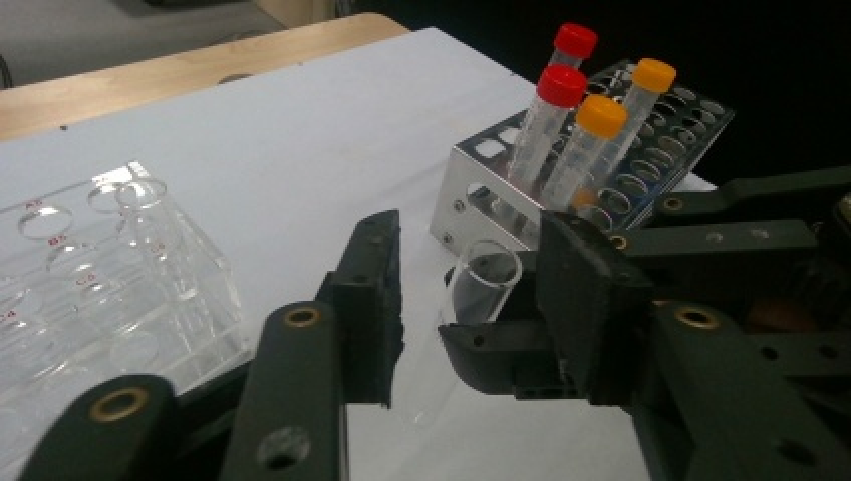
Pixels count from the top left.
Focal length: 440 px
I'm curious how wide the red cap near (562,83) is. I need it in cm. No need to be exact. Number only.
2
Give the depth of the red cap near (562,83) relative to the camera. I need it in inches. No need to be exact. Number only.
8
